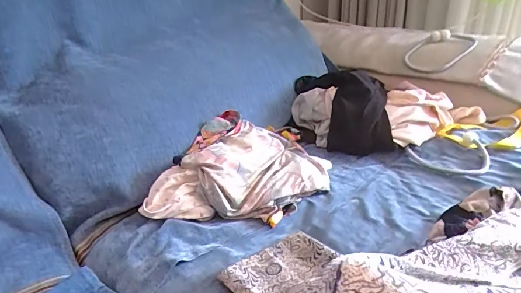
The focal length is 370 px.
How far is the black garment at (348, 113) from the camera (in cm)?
81.1
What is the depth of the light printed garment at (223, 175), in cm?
63.5
